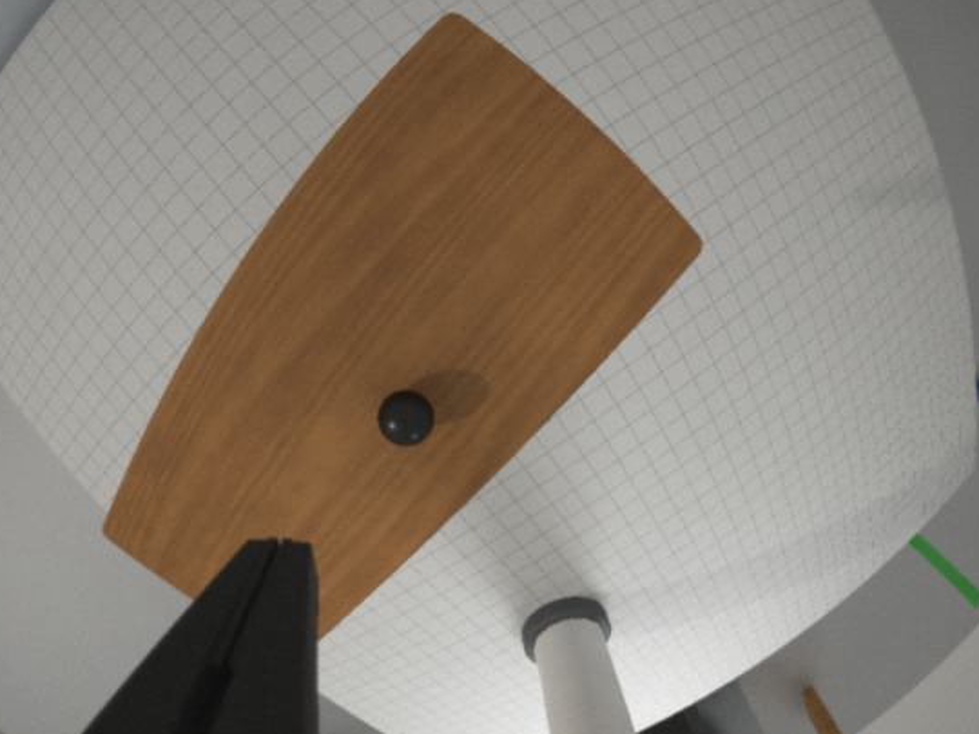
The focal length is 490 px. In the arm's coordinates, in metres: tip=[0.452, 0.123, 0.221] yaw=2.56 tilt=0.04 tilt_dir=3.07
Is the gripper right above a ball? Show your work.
Ball: pixel (405, 417)
Going straight down, the gripper lands at: (385, 321)
Offset right in the picture ≈ 0.014 m
Offset up in the picture ≈ -0.056 m
Picture right, in the arm's axes = (cos(yaw), sin(yaw)) = (cos(2.56), sin(2.56)) = (-0.836, 0.549)
Picture up, in the arm's axes = (-sin(yaw), cos(yaw)) = (-0.549, -0.836)
Move = offset right × picture right + offset up × picture up = 0.014 × (-0.836, 0.549) + (-0.056) × (-0.549, -0.836) = (0.019, 0.055) m
Target = tip + move = (0.452, 0.123) + (0.019, 0.055) = (0.471, 0.178) m
Length of the move = √(0.019² + 0.055²) = 0.058 m
Lined up (within 0.02 m)? 0.058 ≥ 0.02, so no
